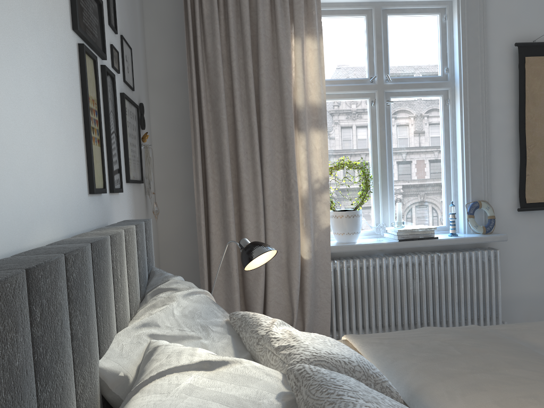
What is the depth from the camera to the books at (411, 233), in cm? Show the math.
Opposite edges: (387, 233), (434, 232)
Real size across the view ~ 31.8 cm
Size in the image = sqrt((434 - 387)**2 + (233 - 232)**2) = 47 px
Focal length ~ 470 px
Depth = focal length * real size / size in the image = 470 * 31.8 / 47 = 318.0 cm
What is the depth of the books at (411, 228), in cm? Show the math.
Opposite edges: (386, 229), (436, 227)
Real size across the view ~ 33.2 cm
Size in the image = sqrt((436 - 386)**2 + (229 - 227)**2) = 50 px
Depth = focal length * real size / size in the image = 470 * 33.2 / 50 = 312.1 cm
